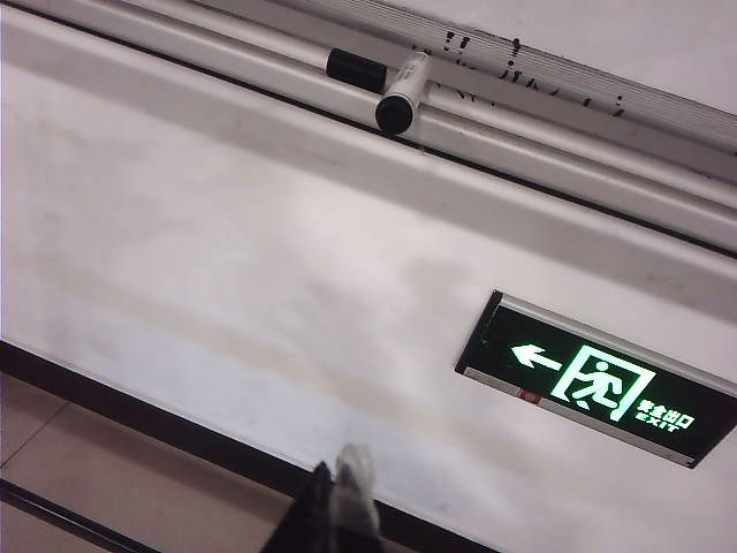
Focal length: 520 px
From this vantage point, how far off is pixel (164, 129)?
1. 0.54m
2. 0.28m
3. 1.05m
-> 1. 0.54m
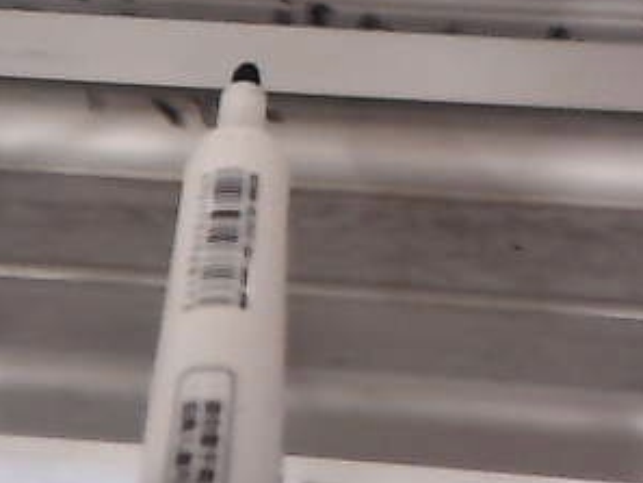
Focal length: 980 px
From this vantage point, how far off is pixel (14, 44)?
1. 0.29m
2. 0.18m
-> 2. 0.18m
